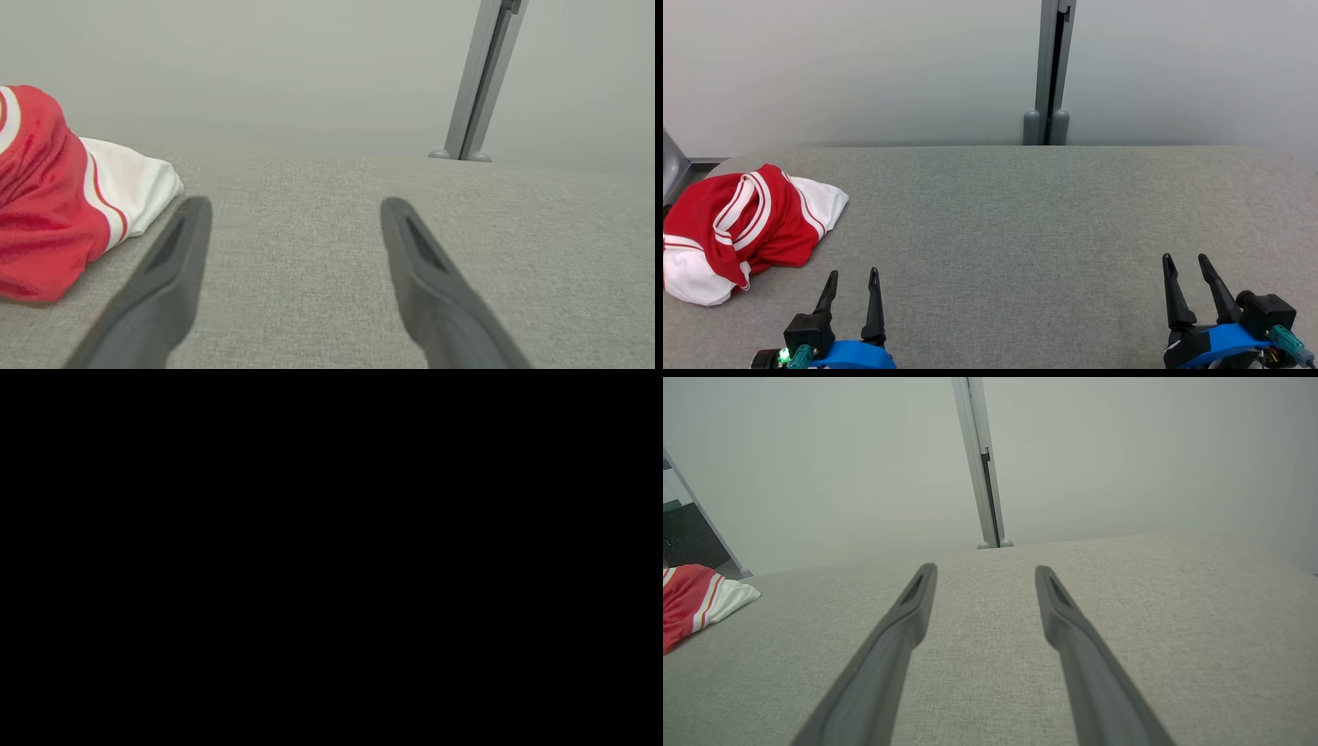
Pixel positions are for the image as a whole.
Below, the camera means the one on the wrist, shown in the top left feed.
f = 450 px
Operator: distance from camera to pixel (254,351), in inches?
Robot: approx. 9.2 inches
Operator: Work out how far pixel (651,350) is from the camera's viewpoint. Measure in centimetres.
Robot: approx. 25.5 centimetres
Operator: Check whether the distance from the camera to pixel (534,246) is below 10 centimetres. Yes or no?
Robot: no
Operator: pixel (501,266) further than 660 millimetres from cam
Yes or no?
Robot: no
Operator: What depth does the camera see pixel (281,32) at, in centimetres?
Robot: approx. 67.6 centimetres
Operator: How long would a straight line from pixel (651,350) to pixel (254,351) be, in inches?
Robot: approx. 8.8 inches
